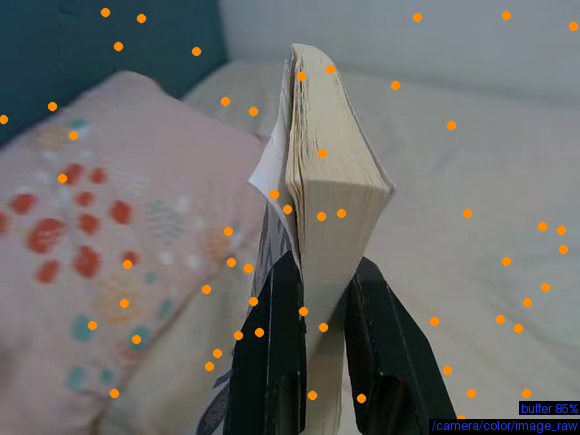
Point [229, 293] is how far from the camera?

52.0 cm

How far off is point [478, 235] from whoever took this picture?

54.9 cm

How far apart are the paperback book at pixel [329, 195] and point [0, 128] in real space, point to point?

63.7 cm

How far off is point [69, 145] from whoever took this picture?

50.5 cm

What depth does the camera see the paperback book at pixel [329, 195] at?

7.8 cm

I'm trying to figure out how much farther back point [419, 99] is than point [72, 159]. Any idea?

32.3 cm

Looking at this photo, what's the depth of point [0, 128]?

53.3 cm

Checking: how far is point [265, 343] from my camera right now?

7.0 cm

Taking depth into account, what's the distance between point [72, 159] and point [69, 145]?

2.8 cm

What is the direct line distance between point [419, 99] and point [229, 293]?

60.0 cm

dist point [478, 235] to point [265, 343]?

55.9 cm

